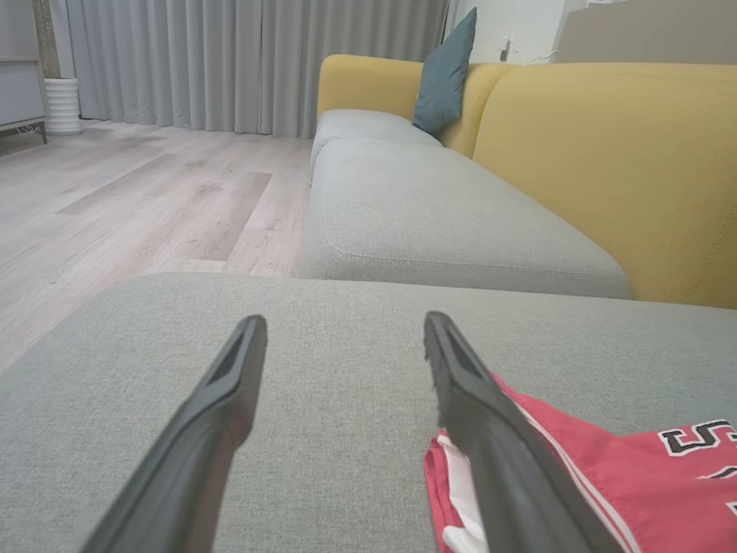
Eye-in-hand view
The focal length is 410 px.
- What is the true 3D distance from the spot at <479, 455> to the jersey @ <649, 498>? Answer in centimeters. Don't guess: give 'null' if it isn't shown.
- ~19.3 cm.
